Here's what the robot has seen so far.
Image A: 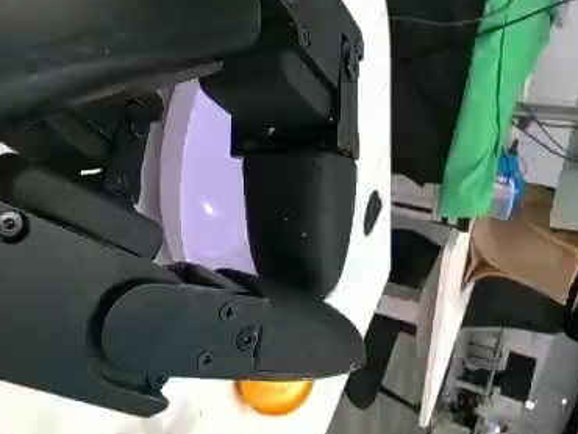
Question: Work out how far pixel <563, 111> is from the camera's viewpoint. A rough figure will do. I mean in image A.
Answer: Pixel <563, 111> appears at a camera distance of 1466 mm.

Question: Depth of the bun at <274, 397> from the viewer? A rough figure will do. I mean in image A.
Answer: Along the camera's viewing axis, the bun at <274, 397> is 457 mm out.

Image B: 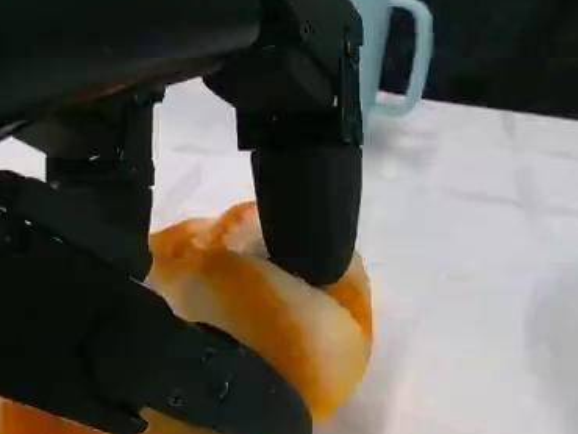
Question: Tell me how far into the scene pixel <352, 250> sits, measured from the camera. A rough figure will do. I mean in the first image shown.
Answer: By my estimate, pixel <352, 250> is 702 mm from the camera.

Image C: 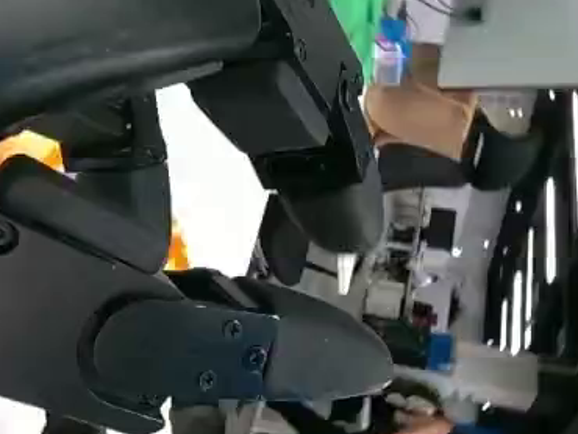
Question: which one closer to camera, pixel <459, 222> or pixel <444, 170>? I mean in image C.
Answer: For pixel <459, 222> versus pixel <444, 170>, closer to the camera is pixel <444, 170>.

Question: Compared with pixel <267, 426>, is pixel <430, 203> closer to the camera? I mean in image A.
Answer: no

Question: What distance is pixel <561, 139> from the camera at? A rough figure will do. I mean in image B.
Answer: The camera sees pixel <561, 139> at a depth of 430 mm.

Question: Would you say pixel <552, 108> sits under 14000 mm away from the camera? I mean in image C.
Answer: yes

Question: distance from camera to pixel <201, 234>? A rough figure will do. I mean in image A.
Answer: Looking through the camera, pixel <201, 234> is about 367 mm away.

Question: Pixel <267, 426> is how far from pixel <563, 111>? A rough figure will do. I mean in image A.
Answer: The Euclidean distance from pixel <563, 111> to pixel <267, 426> measures 1216 mm.

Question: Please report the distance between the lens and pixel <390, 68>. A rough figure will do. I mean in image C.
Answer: The z-distance from the camera to pixel <390, 68> is 1295 mm.

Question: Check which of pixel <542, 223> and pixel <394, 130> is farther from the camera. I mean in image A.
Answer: Of pixel <542, 223> and pixel <394, 130>, the more distant from the viewpoint is pixel <542, 223>.

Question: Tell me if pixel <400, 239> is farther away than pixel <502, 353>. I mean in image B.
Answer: yes

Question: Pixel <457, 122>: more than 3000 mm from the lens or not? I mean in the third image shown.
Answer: no

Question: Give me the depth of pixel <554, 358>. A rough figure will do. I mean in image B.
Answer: Seen from the camera, pixel <554, 358> lies at a depth of 214 mm.

